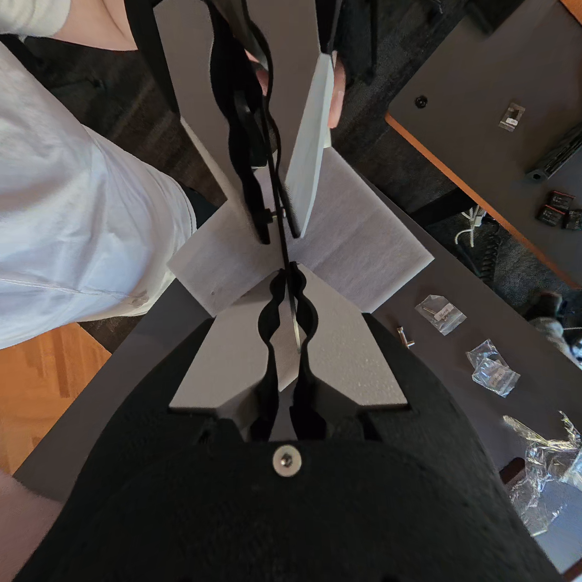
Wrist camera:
Compare the spot at (463, 241) with the spot at (73, 465): which one is closer to the camera?
Answer: The spot at (73, 465)
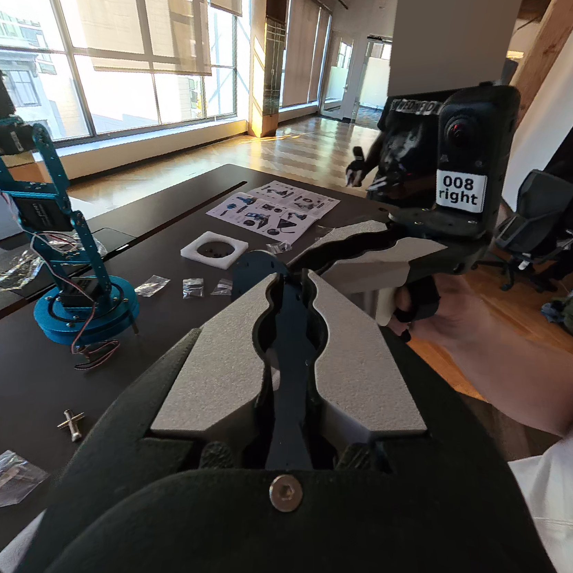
Compare the spot at (28, 163) with the spot at (94, 46): which one is closer to the camera?
Answer: The spot at (28, 163)
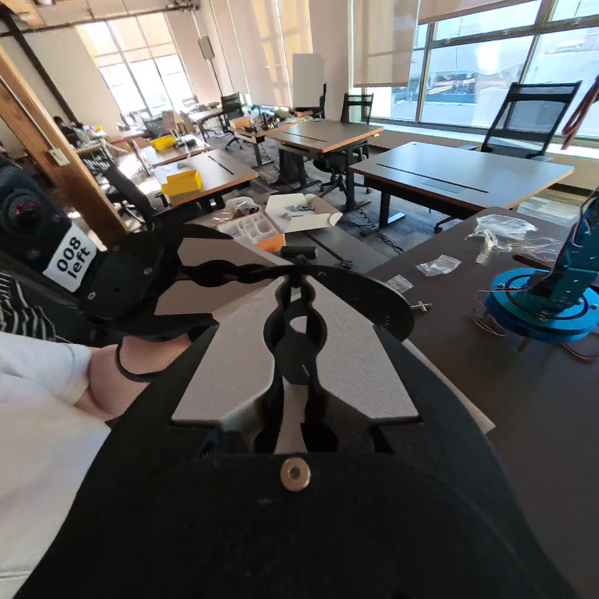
Compare the spot at (422, 54) with the spot at (177, 227): which one is closer to the camera?
Answer: The spot at (177, 227)
